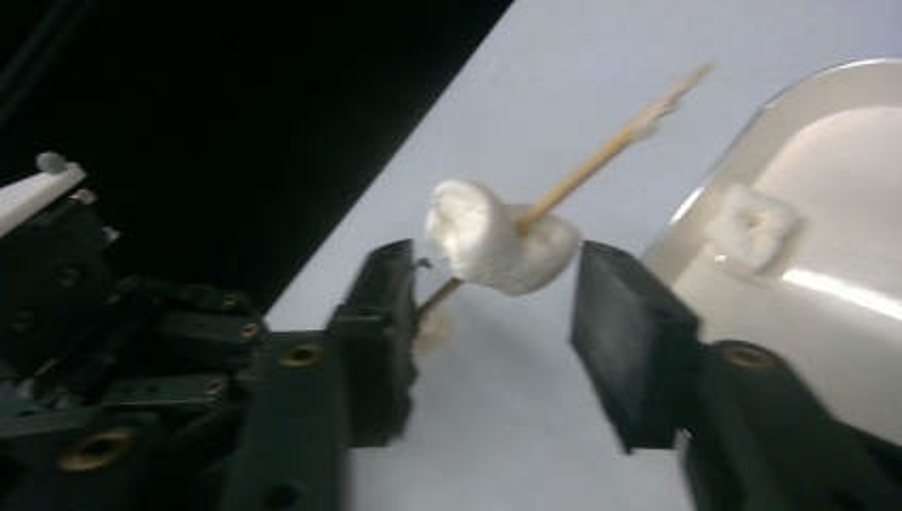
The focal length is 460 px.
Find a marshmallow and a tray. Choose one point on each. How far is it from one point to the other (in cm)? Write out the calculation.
Marshmallow: at (756, 222), depth ≈ 16.8 cm
Tray: at (815, 152), depth ≈ 18.1 cm
Offset across the image ≈ 4.3 cm
Depth offset = 18.1 - 16.8 = 1.3 cm
Straight-line distance = sqrt(offset across the image^2 + depth offset^2) = sqrt(4.3^2 + 1.3^2) = 4.5 cm
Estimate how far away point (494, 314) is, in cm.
25.6
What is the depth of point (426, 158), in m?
0.405
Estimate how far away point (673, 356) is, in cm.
7.2
